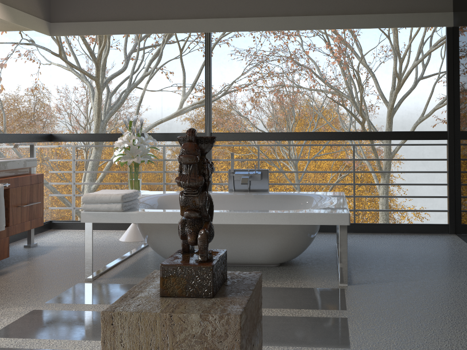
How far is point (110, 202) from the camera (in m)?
3.766
